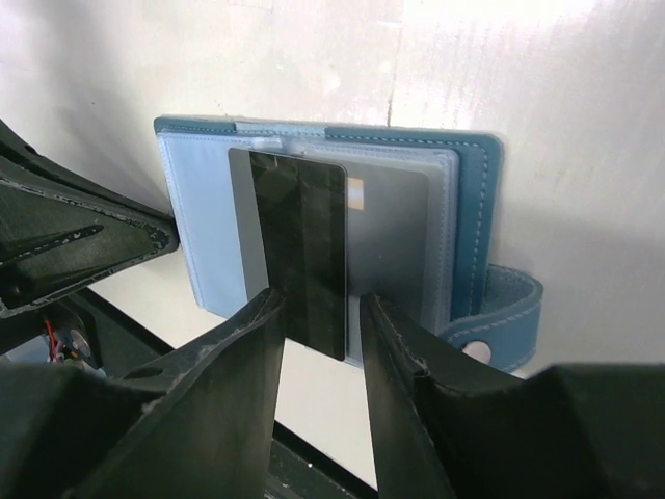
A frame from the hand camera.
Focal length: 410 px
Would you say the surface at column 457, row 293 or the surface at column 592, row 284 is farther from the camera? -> the surface at column 457, row 293
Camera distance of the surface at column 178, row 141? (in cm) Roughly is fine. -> about 18 centimeters
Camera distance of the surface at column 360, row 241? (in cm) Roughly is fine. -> about 14 centimeters
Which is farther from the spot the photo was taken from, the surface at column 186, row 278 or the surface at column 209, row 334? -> the surface at column 186, row 278
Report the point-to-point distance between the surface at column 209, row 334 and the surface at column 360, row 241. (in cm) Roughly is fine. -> about 7 centimeters
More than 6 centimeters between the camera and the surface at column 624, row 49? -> yep
